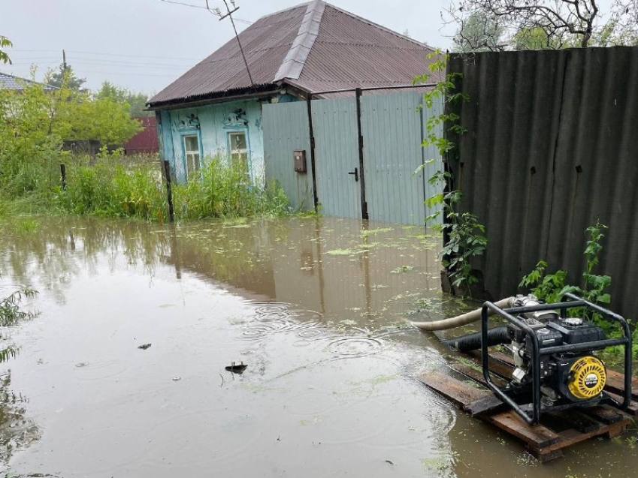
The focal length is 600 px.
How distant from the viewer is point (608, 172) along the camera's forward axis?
466 cm

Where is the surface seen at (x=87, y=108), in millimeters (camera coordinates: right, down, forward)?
(-12490, -7056, 32375)

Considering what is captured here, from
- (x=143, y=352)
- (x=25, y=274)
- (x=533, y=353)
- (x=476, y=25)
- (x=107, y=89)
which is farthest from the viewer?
(x=107, y=89)

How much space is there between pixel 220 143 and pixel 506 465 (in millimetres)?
13408

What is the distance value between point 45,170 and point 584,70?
47.8 feet

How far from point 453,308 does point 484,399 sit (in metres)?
2.15

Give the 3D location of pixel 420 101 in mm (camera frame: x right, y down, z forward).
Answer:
(1620, -2196, 9578)

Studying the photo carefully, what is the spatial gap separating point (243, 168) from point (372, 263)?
593 cm

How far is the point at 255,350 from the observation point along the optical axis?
500 cm

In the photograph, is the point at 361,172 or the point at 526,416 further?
the point at 361,172

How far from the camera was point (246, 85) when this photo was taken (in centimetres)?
1378

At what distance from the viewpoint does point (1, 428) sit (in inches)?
153

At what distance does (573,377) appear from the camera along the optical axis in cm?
323

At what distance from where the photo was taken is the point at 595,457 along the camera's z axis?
3207 millimetres

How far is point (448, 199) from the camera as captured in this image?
6.57 metres

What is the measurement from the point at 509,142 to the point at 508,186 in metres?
0.39

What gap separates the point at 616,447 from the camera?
3.28 metres

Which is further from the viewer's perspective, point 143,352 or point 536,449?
point 143,352

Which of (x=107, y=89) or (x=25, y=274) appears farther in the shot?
(x=107, y=89)

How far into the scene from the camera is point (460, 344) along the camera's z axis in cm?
466

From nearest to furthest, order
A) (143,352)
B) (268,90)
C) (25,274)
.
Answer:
(143,352) → (25,274) → (268,90)

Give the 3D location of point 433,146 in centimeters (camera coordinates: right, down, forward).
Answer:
(180, -145, 944)

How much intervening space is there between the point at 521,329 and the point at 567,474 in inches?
30.2
